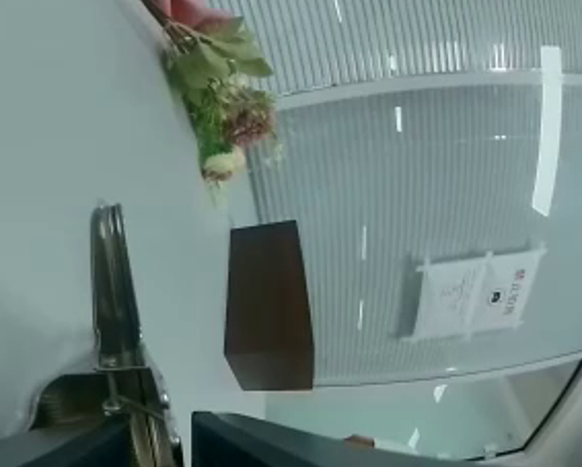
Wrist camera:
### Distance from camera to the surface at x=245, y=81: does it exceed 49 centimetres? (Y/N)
N

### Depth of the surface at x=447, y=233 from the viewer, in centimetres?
The z-distance from the camera to the surface at x=447, y=233 is 103 centimetres.

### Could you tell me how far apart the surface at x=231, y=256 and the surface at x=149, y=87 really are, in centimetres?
The distance of the surface at x=231, y=256 from the surface at x=149, y=87 is about 26 centimetres.

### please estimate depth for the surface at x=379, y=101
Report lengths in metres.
The surface at x=379, y=101 appears at a camera distance of 0.85 metres.

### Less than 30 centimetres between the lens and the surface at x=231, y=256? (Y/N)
N

